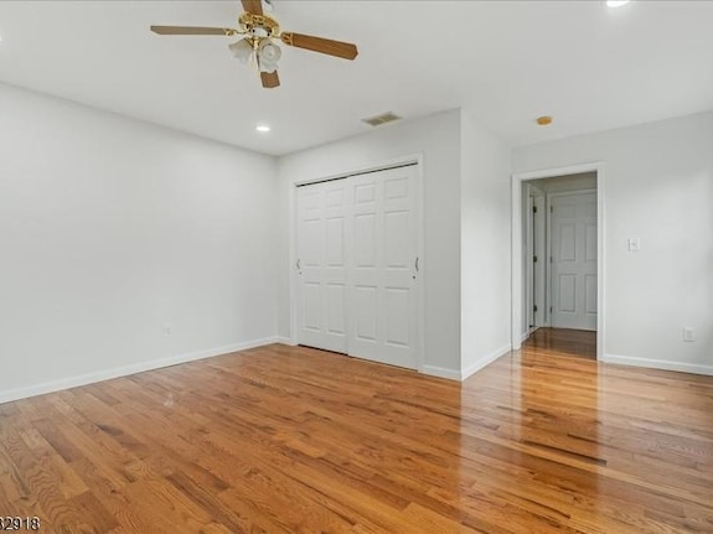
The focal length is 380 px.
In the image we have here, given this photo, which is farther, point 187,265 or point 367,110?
point 187,265

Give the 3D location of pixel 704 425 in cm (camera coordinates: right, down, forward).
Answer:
(233, 106, 247)

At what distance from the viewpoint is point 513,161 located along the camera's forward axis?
466cm

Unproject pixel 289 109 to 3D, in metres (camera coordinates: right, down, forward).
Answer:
(-0.63, -1.49, 3.63)

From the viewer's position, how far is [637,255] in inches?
153

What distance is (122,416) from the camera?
2835 millimetres

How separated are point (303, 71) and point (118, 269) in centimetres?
262

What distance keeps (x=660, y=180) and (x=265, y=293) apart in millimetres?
4697

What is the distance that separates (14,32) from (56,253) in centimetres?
173

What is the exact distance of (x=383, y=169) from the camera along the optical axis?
414cm

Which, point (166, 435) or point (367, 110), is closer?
point (166, 435)

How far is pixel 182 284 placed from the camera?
4.32m

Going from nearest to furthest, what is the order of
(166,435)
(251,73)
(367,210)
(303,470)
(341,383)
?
(303,470) → (166,435) → (251,73) → (341,383) → (367,210)

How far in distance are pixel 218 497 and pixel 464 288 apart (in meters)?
2.59

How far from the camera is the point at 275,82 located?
2.41 meters

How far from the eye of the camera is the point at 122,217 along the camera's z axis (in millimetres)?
3840

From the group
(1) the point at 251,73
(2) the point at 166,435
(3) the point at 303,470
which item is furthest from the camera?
(1) the point at 251,73

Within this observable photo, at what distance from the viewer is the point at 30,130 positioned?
3.31 m

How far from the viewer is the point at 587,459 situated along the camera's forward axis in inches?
82.7

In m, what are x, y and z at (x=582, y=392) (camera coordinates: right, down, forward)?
(1.91, 1.06, 3.16)

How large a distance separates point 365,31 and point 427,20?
39 cm

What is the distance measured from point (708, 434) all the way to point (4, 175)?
5460 mm

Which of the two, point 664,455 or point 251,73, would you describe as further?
point 251,73
